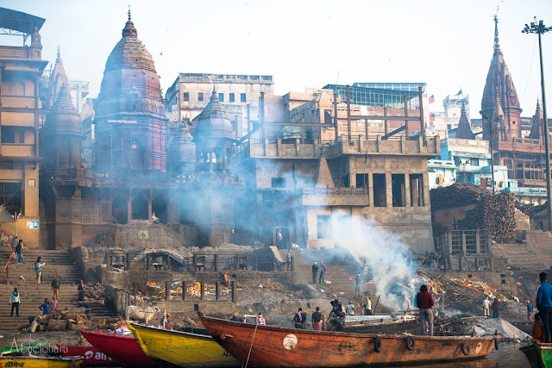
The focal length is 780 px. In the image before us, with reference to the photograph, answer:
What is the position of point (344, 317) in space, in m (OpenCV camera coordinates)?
(2.16, 4.21, 24.52)

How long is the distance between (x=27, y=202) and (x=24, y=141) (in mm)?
3829

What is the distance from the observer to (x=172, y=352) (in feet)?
69.7

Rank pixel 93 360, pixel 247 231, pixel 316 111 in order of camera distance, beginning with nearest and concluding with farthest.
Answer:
1. pixel 93 360
2. pixel 247 231
3. pixel 316 111

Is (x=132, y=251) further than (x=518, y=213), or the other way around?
(x=518, y=213)

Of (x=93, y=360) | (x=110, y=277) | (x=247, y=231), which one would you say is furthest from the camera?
(x=247, y=231)

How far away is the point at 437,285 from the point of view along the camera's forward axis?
130 ft

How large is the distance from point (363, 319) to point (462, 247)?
21.7 metres

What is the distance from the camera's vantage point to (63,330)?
2714 cm

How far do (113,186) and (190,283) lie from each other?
14688 millimetres

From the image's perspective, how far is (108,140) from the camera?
186 feet

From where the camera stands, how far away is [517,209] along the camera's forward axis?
57844 mm

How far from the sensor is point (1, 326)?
28250 millimetres

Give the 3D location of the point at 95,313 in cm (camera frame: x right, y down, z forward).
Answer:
(-710, 509, 3058)

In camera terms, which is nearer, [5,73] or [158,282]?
[158,282]

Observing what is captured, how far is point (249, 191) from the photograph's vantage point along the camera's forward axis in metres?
53.0

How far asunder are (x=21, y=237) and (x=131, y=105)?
1585cm

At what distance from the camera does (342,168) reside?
53875 mm

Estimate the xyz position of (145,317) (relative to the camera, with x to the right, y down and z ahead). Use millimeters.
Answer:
(-4853, 4965, 28891)

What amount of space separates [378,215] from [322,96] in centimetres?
1711

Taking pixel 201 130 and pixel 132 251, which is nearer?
pixel 132 251

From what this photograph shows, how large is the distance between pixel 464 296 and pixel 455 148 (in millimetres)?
33700

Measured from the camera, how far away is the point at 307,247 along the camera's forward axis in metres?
47.8
